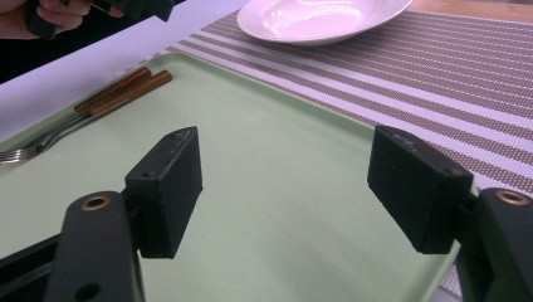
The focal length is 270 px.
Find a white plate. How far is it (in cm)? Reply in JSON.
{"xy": [297, 22], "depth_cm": 37.2}
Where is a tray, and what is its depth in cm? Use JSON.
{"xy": [294, 238], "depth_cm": 16.5}
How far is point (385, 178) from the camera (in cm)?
9.7
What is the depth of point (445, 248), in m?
0.078
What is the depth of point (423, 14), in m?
0.340
